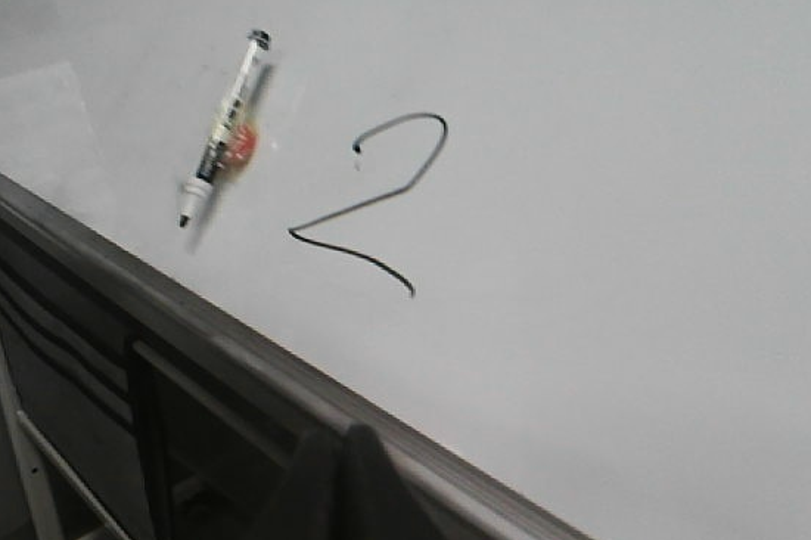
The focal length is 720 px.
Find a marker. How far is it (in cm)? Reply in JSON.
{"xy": [198, 189], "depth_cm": 44.0}
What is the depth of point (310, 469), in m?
0.097
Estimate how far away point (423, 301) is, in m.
0.340
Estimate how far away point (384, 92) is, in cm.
40.8
